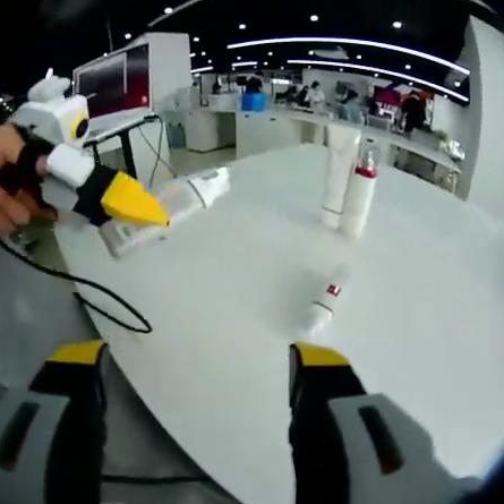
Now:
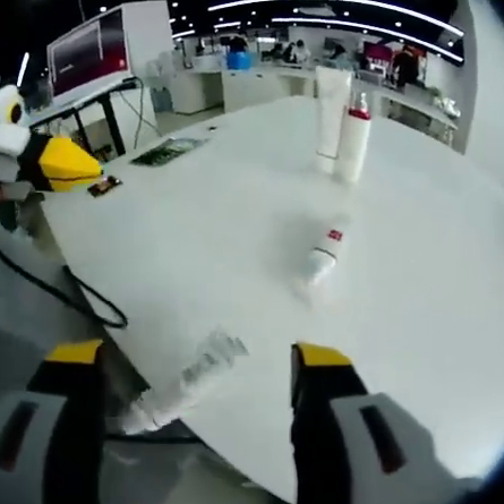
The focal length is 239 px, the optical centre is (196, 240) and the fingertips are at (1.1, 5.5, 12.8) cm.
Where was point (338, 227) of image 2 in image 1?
[337, 281]
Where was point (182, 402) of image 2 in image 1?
[181, 423]
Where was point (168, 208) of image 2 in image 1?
[181, 253]
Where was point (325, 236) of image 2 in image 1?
[325, 290]
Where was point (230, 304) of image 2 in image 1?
[233, 349]
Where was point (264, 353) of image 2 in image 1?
[260, 394]
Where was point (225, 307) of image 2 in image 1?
[228, 352]
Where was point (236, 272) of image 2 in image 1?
[240, 320]
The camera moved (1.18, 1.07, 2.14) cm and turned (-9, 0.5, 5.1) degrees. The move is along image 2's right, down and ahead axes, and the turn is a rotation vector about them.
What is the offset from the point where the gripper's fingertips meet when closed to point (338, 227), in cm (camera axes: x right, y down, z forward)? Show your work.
Same point in image 1: (337, 281)
Lens distortion: too large to triangulate
Depth ≈ 22.8 cm
Right of the camera ≈ 15.6 cm
Down from the camera ≈ -1.5 cm
Offset = (right, down, depth) - fingertips = (15.6, -1.5, 22.8) - (1.1, 5.5, 12.8) = (14.5, -7.0, 10.0) cm
Is that point where the fingertips would close? no
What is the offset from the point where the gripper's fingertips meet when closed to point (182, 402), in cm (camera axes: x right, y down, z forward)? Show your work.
Same point in image 1: (181, 423)
Lens distortion: too large to triangulate
Depth ≈ 15.5 cm
Right of the camera ≈ -1.0 cm
Down from the camera ≈ 12.7 cm
Offset = (right, down, depth) - fingertips = (-1.0, 12.7, 15.5) - (1.1, 5.5, 12.8) = (-2.1, 7.2, 2.7) cm
Is that point where the fingertips would close? no
